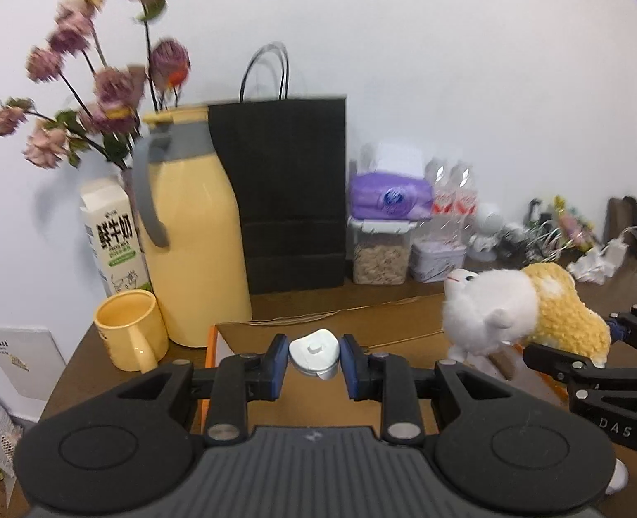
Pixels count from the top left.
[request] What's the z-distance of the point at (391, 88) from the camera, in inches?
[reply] Somewhere near 20.8 in.
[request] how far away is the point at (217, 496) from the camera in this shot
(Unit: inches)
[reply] The point at (217, 496) sits about 1.5 in away.
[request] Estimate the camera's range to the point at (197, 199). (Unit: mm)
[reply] Somewhere near 333 mm.
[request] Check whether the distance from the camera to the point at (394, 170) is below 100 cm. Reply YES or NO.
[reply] YES
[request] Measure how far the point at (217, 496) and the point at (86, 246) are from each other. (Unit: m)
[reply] Around 0.727 m, point to point.
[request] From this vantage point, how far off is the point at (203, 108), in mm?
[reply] The camera is 329 mm from the point at (203, 108).
